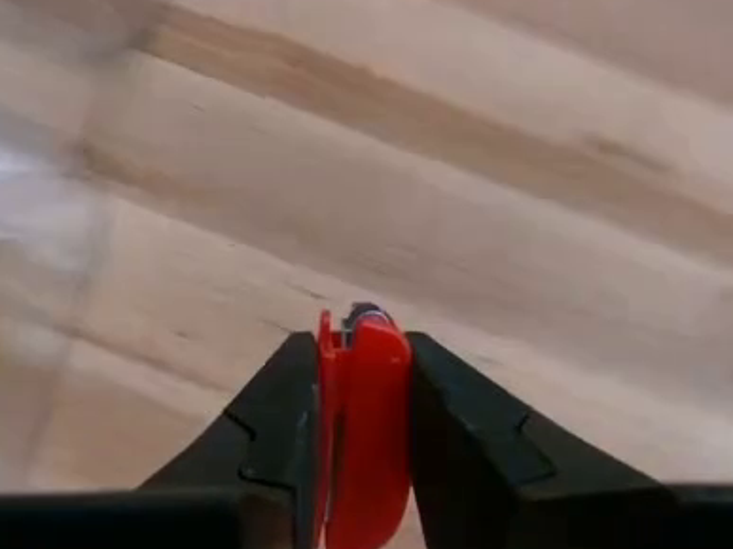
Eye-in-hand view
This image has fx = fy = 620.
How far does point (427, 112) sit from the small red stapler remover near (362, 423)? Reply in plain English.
Around 11 centimetres, point to point.

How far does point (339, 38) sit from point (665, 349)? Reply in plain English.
Around 13 centimetres, point to point.

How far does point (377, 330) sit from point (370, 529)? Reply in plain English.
Around 3 centimetres, point to point.

